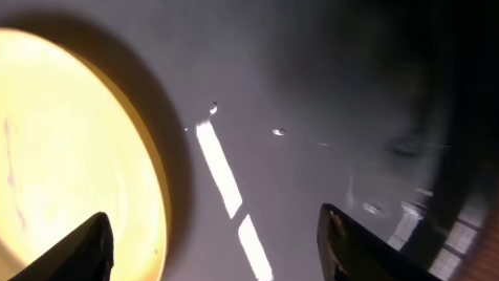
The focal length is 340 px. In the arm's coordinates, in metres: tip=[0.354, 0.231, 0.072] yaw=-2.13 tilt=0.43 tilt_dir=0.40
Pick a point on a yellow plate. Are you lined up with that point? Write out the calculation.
Yellow plate: at (39, 156)
Where the gripper would land: (260, 159)
Error right in the image ≈ -0.142 m
Error up in the image ≈ -0.017 m
Image right, in the arm's axes = (cos(yaw), sin(yaw)) = (cos(-2.13), sin(-2.13)) = (-0.531, -0.848)
Image up, in the arm's axes = (-sin(yaw), cos(yaw)) = (0.848, -0.531)
Move = error right × image right + error up × image up = -0.142 × (-0.531, -0.848) + (-0.017) × (0.848, -0.531) = (0.061, 0.129) m
Target = tip + move = (0.354, 0.231) + (0.061, 0.129) = (0.415, 0.360) m
Distance to move = √(0.061² + 0.129²) = 0.143 m
Lined up (within 0.02 m)? 0.143 ≥ 0.02, so no
